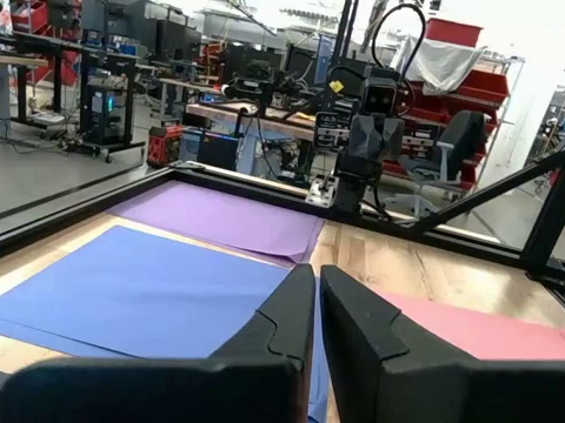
Query: the depth at the spot at (524,42)?
Result: 4034 millimetres
Query: Less than 2000 millimetres between the lens and the spot at (48,53)?
Result: no
Query: So how far is the spot at (273,299) from the spot at (256,327)?
Result: 14 millimetres
Query: Need to know how much deeper the spot at (404,148) is than the spot at (273,299).
Result: 515 millimetres
Query: What distance is the spot at (258,266) from the camera at?
Result: 521 millimetres
Query: 30 millimetres: is the spot at (256,327) farther than that from the camera?
Result: yes
Query: Say the depth of the spot at (194,257).
Result: 508 millimetres
